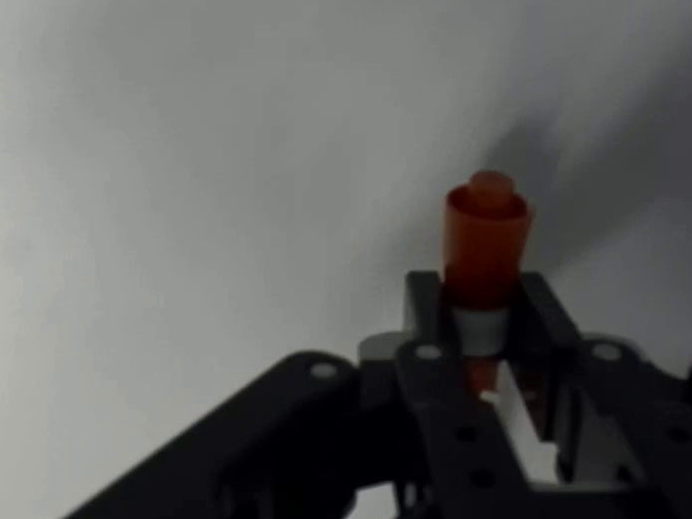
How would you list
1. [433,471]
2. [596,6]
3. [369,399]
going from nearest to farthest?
[433,471] → [369,399] → [596,6]

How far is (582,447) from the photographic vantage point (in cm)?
12.4

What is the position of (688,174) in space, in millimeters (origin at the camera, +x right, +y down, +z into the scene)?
(94, -24, 202)

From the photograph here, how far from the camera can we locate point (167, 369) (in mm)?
196

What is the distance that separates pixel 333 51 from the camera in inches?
7.16

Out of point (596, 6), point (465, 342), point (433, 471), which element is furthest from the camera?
point (596, 6)

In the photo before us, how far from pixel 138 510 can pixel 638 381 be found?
7.9 centimetres

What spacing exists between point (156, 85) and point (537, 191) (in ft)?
0.337

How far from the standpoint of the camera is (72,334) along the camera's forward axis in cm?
19.1

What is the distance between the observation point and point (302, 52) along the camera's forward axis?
0.594 ft

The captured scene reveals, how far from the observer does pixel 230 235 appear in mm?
190

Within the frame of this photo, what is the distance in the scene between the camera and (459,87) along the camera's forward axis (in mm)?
188

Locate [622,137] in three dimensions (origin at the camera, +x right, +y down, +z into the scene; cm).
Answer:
(7.4, -3.3, 19.7)

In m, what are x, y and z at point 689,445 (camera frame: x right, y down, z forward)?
(0.045, 0.024, 0.096)

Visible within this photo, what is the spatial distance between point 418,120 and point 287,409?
102 mm

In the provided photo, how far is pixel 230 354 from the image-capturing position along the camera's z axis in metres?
0.198

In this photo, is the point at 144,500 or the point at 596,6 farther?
the point at 596,6

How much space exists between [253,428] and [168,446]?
0.012 m

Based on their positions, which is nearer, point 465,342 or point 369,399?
point 369,399

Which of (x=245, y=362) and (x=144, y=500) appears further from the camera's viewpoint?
(x=245, y=362)

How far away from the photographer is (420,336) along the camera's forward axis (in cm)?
13.5

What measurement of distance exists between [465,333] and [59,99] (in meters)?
0.112

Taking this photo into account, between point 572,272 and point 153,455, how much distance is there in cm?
13.9
